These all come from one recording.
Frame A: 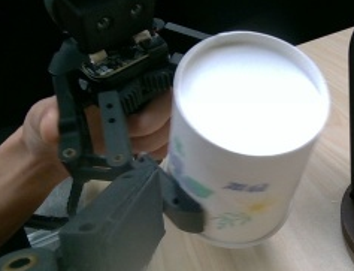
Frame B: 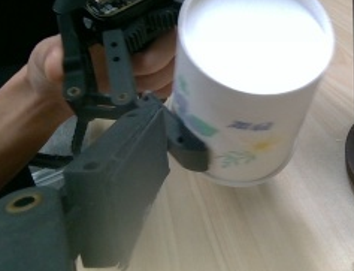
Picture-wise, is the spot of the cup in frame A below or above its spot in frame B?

below

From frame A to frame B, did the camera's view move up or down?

down

